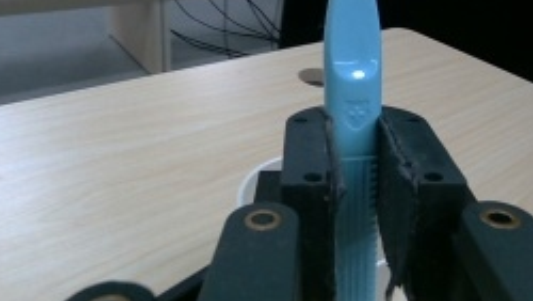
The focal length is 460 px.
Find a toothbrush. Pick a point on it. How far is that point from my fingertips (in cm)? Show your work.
Where the fingertips would meet: pixel (357, 139), depth ≈ 11.2 cm
Toothbrush: pixel (350, 20), depth ≈ 9.6 cm
Ahead = object depth - fingertip depth = 9.6 - 11.2 = -1.6 cm
Right of the fingertips ≈ -0.3 cm
Down from the fingertips ≈ -2.6 cm
Straight-line distance = √(ahead² + right² + down²) = √((-1.6)² + (-0.3)² + (-2.6)²) = 3.1 cm
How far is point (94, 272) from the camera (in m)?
0.272
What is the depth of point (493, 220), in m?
0.072
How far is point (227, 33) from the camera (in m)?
2.005
